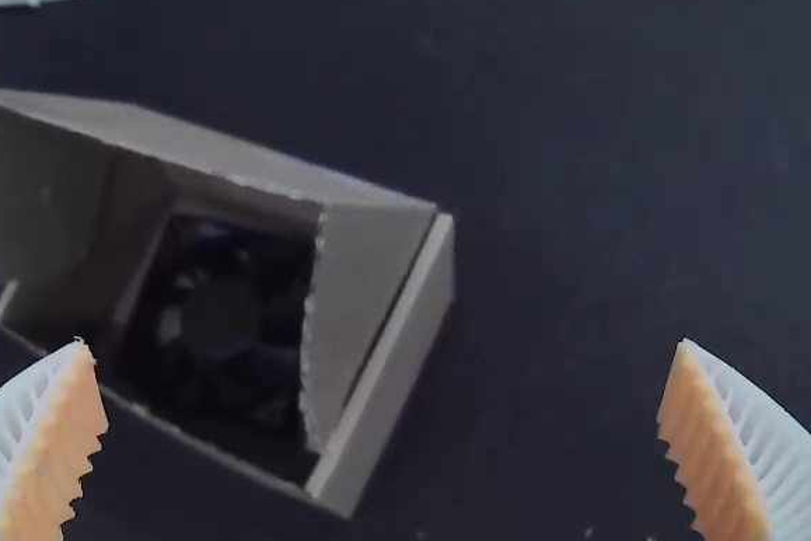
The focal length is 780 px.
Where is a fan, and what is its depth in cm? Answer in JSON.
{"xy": [217, 327], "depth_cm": 36.9}
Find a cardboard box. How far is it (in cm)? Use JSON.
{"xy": [72, 184], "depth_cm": 33.7}
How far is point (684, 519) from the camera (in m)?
0.330
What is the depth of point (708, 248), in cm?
39.2
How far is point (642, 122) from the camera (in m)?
0.432
